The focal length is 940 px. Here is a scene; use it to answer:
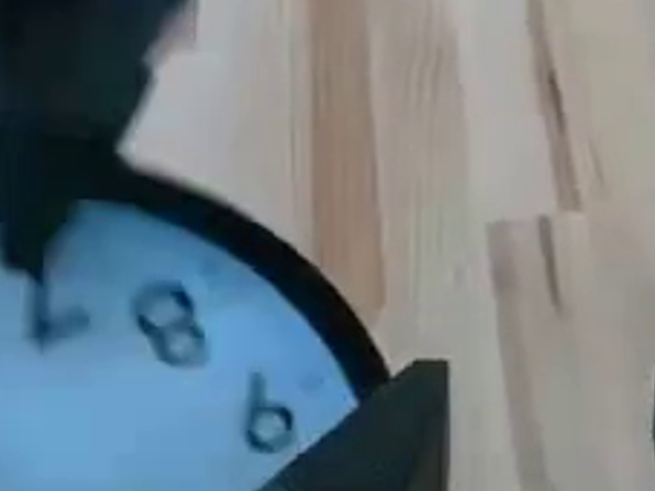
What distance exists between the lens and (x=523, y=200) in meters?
0.399

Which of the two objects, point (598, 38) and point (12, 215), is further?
point (598, 38)

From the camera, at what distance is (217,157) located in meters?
0.449

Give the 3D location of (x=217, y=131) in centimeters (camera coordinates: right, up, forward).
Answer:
(-5.0, 5.4, 45.5)

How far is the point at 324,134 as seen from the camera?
1.448ft

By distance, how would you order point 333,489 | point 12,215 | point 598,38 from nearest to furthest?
1. point 333,489
2. point 12,215
3. point 598,38

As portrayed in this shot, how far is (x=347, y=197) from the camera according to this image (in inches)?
16.58

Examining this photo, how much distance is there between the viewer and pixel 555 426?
34.9 cm

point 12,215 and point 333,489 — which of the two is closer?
point 333,489

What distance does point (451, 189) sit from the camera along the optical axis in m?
0.410

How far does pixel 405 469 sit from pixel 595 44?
0.391 meters

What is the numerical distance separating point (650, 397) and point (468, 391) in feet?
0.231

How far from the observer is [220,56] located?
47.9 centimetres

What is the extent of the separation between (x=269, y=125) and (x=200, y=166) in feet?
0.122

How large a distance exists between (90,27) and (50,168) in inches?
1.35

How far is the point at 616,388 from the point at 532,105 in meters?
0.141

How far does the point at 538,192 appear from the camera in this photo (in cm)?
39.9

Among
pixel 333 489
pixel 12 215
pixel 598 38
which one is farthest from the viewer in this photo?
pixel 598 38

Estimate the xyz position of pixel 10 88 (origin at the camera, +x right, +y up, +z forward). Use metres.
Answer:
(-0.069, 0.035, 0.219)

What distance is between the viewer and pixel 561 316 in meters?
0.370

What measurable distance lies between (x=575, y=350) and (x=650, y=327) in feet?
0.103

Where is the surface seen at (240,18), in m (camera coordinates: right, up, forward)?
(-0.042, 0.116, 0.488)
